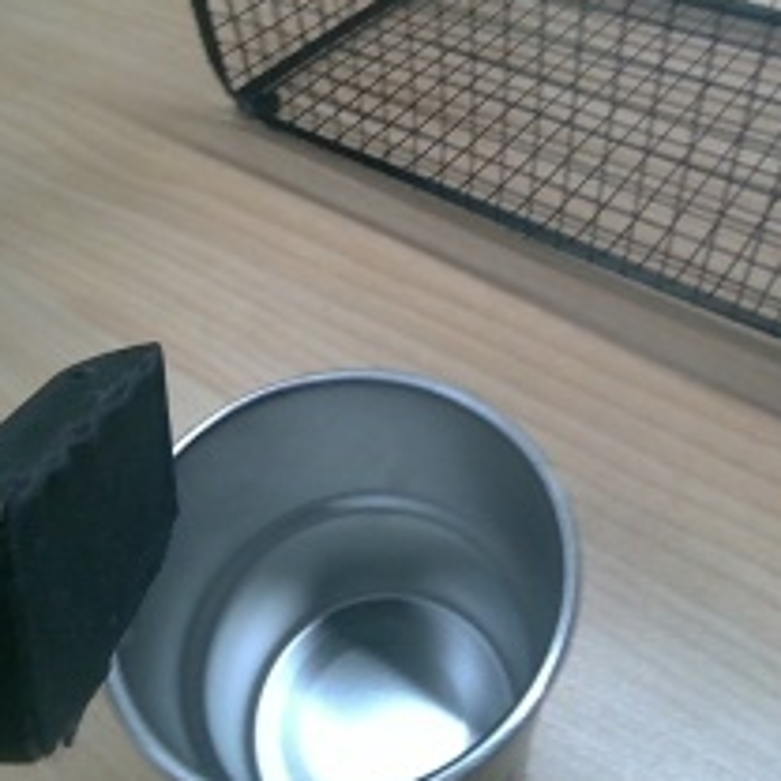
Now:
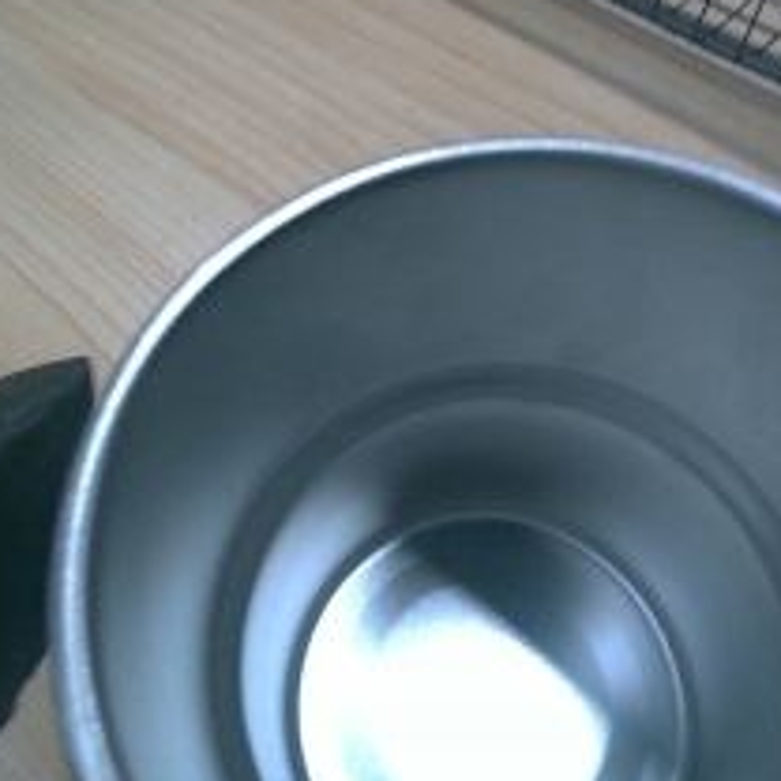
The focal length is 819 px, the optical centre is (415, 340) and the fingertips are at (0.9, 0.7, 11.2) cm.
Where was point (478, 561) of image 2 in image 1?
[371, 629]
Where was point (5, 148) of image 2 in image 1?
[33, 365]
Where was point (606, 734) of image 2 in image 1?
[459, 733]
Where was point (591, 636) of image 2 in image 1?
[448, 670]
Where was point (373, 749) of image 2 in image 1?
[306, 758]
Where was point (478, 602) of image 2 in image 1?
[372, 655]
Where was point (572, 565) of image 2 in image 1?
[431, 620]
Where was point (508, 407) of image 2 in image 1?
[370, 518]
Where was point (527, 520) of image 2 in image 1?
[400, 595]
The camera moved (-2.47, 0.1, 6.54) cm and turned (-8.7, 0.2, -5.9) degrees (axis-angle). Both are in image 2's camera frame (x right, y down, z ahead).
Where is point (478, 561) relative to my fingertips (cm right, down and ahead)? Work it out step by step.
In image 1: (371, 629)
Lens distortion: small
With the camera's turn undone = (371, 629) rotated by (8.7, -0.2, 5.9) degrees = (348, 490)
Parallax in x = 348 - 478 = -130 px
Pixels from centre = 348 - 415 = -67 px
Depth = (focal length · move right - pixels from centre · move ahead) / parallax = (819 · (-2.47) - (-67) · 6.54) / (-130) = (-2022.93 - (-438.18)) / (-130) = -1584.75 / (-130) = 12.2 cm
Right of the camera = (x - centre x) · depth / focal length = (478 - 415) · 12.2 / 819 = 0.9 cm
Down from the camera = (y - centre y) · depth / focal length = (561 - 340) · 12.2 / 819 = 3.3 cm
Offset = (right, down, depth) - fingertips = (0.9, 3.3, 12.2) - (0.9, 0.7, 11.2) = (0.0, 2.6, 1.0) cm
Between the fingers? no
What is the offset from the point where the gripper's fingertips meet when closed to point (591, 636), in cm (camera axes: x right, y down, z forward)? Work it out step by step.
In image 1: (448, 670)
Lens distortion: small
With the camera's turn undone = (448, 670) rotated by (8.7, -0.2, 5.9) degrees = (417, 534)
Parallax in x = 417 - 591 = -174 px
Pixels from centre = 417 - 415 = 2 px
Depth = (focal length · move right - pixels from centre · move ahead) / parallax = (819 · (-2.47) - 2 · 6.54) / (-174) = (-2022.93 - 13.08) / (-174) = -2036.01 / (-174) = 11.7 cm
Right of the camera = (x - centre x) · depth / focal length = (591 - 415) · 11.7 / 819 = 2.5 cm
Down from the camera = (y - centre y) · depth / focal length = (636 - 340) · 11.7 / 819 = 4.2 cm
Offset = (right, down, depth) - fingertips = (2.5, 4.2, 11.7) - (0.9, 0.7, 11.2) = (1.6, 3.5, 0.5) cm
Between the fingers? no
